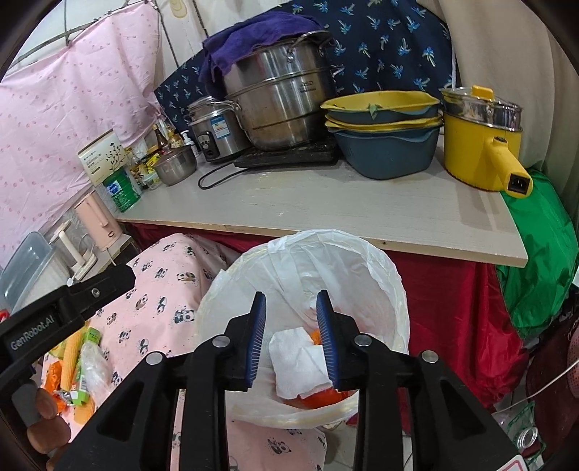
Relative to the camera, point 433,295 sits at a depth of 38.6 centimetres.
Point 304,375 and point 172,101 sit about 137.0 centimetres from each other.
Of the two, point 269,274 and point 175,82, the one nearest the camera is point 269,274.
Depth-wise, point 393,90 exceeds point 388,291 by 28.7 centimetres.
When point 172,101 and point 304,375 are compared by distance to the camera, the closer is point 304,375.
The segment joining point 175,82 and point 388,291 has a length of 129.0 centimetres.
The direct distance between point 433,295 and point 393,90 works out to 58.5 centimetres.
